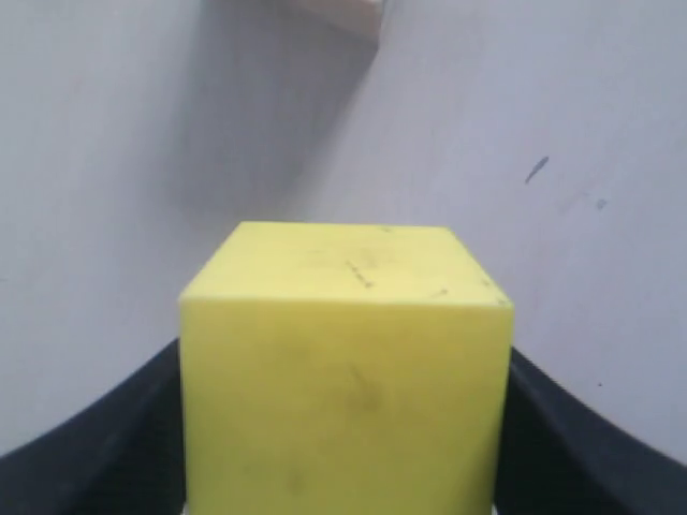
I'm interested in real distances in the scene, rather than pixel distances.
The vector from the spot at pixel 133,205 to the spot at pixel 602,112 has a length of 213 mm.
The spot at pixel 199,138 lies at roughly 241 mm from the camera.
The estimated depth of the spot at pixel 680,446 from the camera is 254 mm.
The spot at pixel 536,454 lies at roughly 81 mm from the camera.
In camera coordinates, the spot at pixel 662,121 has a depth of 222 mm.
